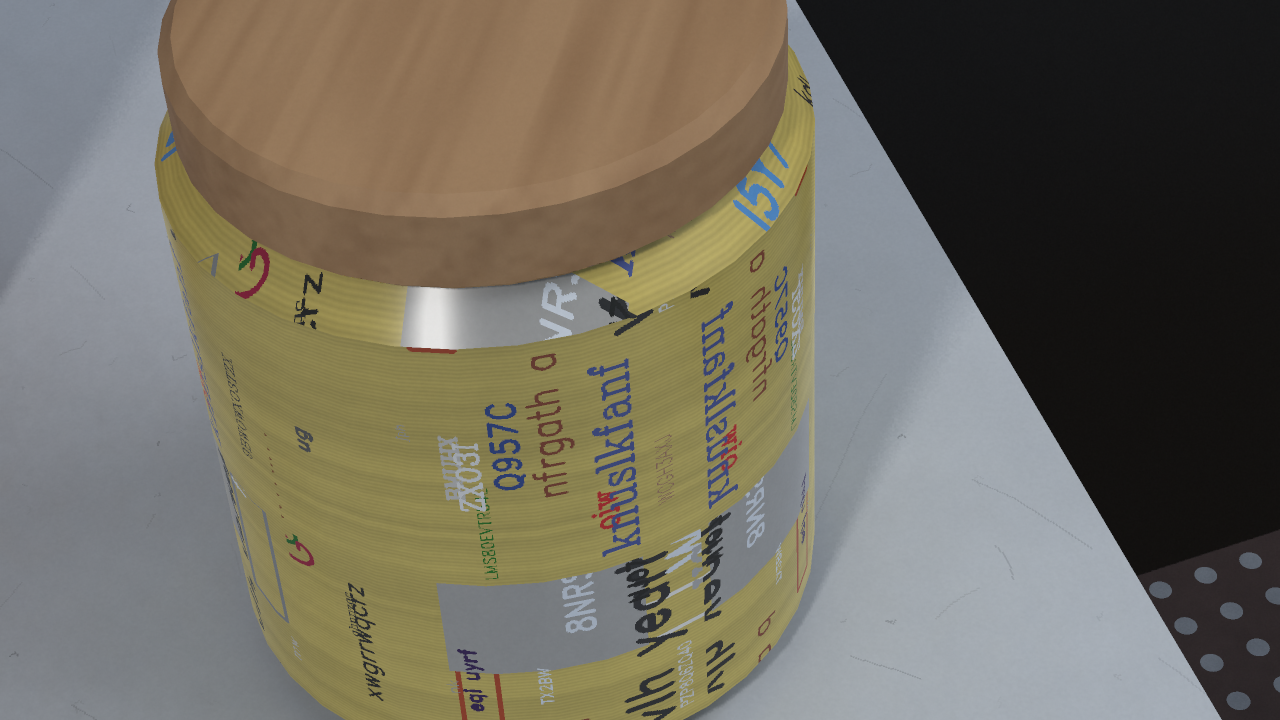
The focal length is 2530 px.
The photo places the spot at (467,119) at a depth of 0.31 m.
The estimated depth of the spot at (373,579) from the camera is 0.34 m.
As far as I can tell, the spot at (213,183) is 0.32 m from the camera.
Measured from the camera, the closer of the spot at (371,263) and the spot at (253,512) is the spot at (371,263).
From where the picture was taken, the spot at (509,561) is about 0.34 m away.
